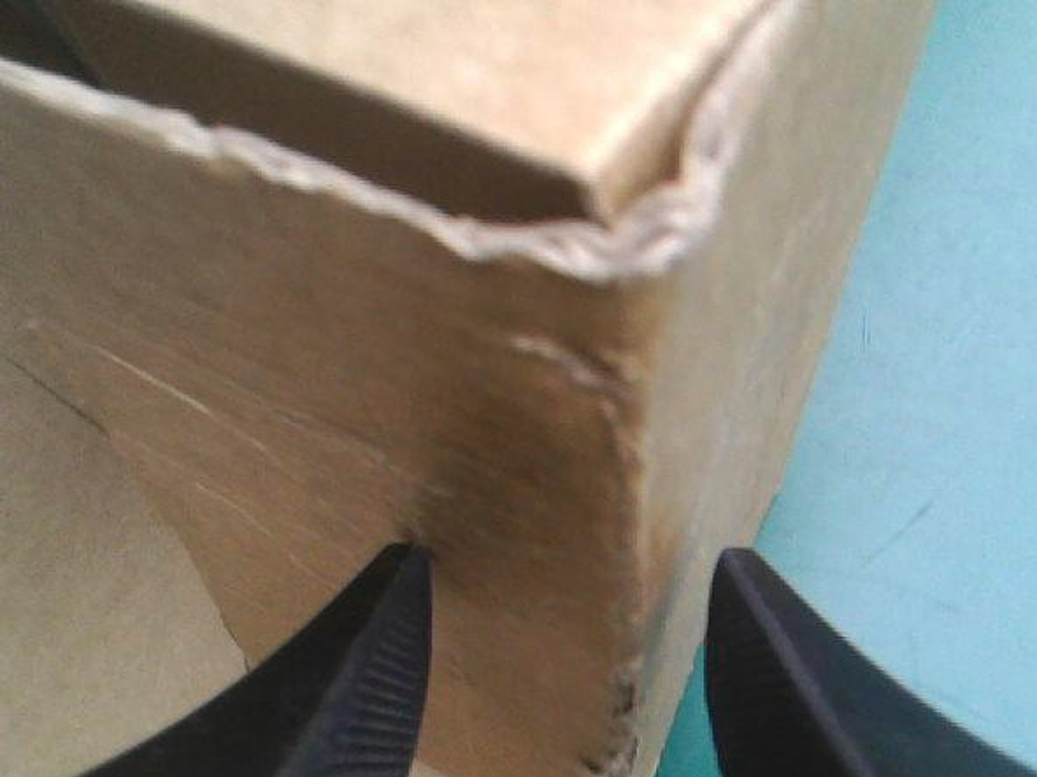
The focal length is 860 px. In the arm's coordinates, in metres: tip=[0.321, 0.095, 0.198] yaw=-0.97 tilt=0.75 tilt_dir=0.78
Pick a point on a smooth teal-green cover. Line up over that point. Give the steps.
Smooth teal-green cover: pixel (944, 518)
Where the gripper would land: (569, 607)
Gap right in the picture ~ 0.085 m
Gap up in the picture ~ 0.039 m
Picture right, in the arm's axes = (cos(yaw), sin(yaw)) = (cos(-0.97), sin(-0.97)) = (0.565, -0.825)
Picture up, in the arm's axes = (-sin(yaw), cos(yaw)) = (0.825, 0.565)
Move = gap right * picture right + gap up * picture up = 0.085 * (0.565, -0.825) + 0.039 * (0.825, 0.565) = (0.080, -0.048) m
New position = tip + move = (0.321, 0.095) + (0.080, -0.048) = (0.401, 0.047) m
Distance to move = sqrt(0.080**2 + (-0.048)**2) = 0.093 m
Lined up already (within 0.02 m)? 0.093 >= 0.02, so no
